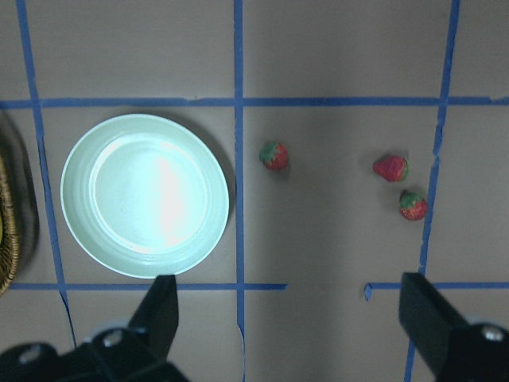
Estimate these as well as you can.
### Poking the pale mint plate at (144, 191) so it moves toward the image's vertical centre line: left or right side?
left

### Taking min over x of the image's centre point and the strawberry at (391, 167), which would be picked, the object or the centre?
the centre

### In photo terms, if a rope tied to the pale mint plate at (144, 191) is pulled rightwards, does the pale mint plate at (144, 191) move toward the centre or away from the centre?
toward the centre

